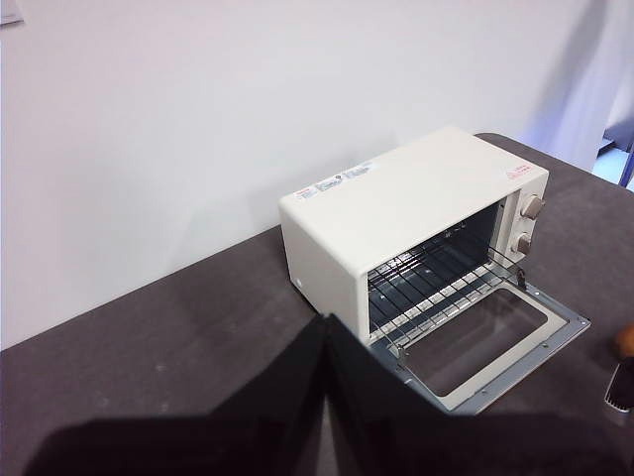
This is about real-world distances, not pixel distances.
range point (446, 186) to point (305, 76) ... 13.4 in
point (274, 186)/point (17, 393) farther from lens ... Point (274, 186)
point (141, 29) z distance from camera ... 24.8 in
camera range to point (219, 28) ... 27.1 in
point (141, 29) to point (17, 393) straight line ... 22.7 in
